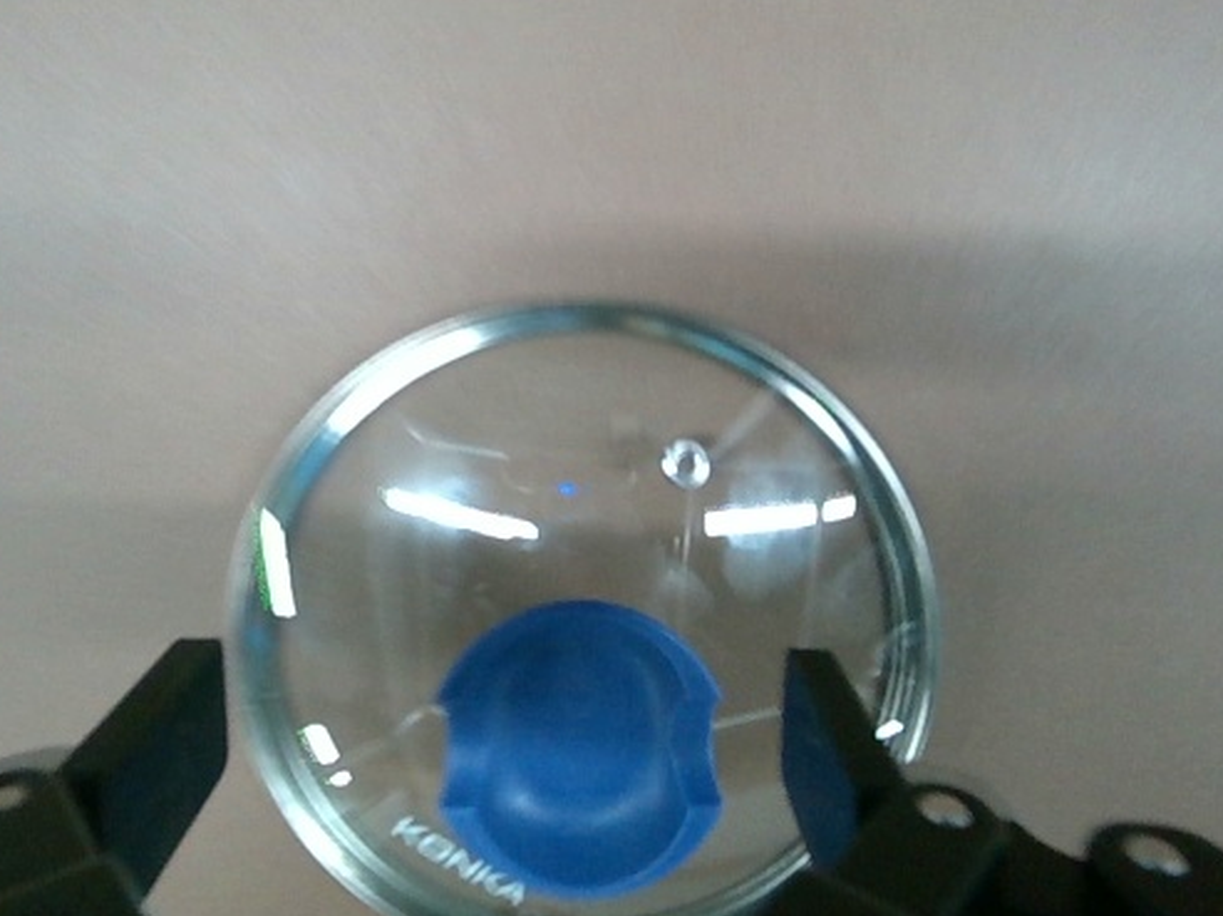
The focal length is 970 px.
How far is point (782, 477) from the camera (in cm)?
23.3
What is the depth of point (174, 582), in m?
0.24
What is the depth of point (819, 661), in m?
0.14
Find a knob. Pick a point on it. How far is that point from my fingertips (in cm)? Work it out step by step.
Where the fingertips would meet: at (505, 704), depth ≈ 16.4 cm
Knob: at (581, 743), depth ≈ 18.2 cm
Forward = object depth - fingertip depth = 18.2 - 16.4 = 1.8 cm
Right of the fingertips ≈ 1.3 cm
Down from the fingertips ≈ 1.4 cm
Distance = sqrt(forward^2 + right^2 + down^2) = sqrt(1.8^2 + 1.3^2 + 1.4^2) = 2.6 cm
